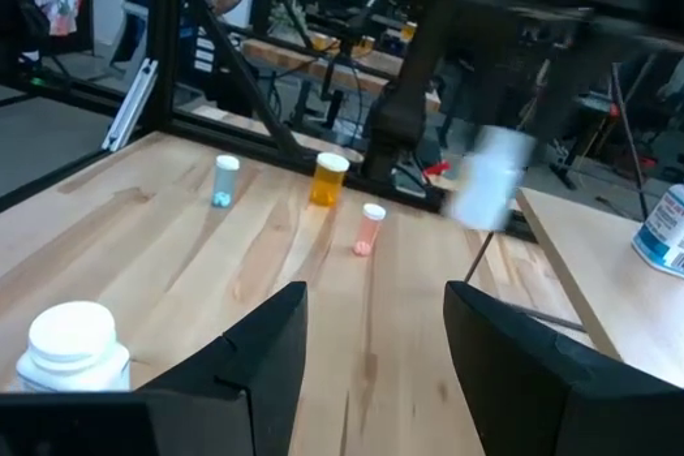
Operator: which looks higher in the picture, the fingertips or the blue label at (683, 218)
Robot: The blue label at (683, 218) is higher in the picture.
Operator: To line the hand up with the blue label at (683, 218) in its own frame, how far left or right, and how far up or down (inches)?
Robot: It's 9.8 inches to the right and 1.8 inches down.
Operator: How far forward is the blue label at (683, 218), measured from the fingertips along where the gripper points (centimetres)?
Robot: That'd be 21.2 centimetres.
